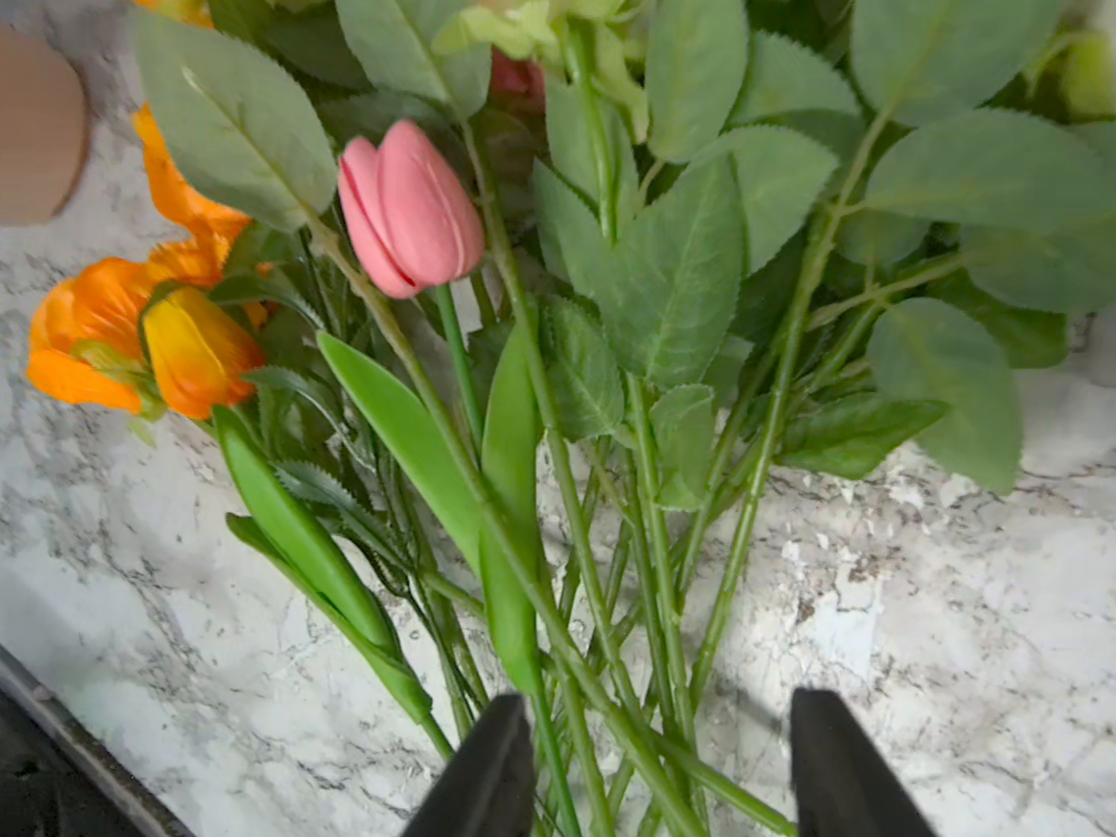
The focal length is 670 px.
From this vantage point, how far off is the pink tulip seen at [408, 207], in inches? 6.9
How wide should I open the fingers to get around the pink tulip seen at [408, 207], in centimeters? 3.2
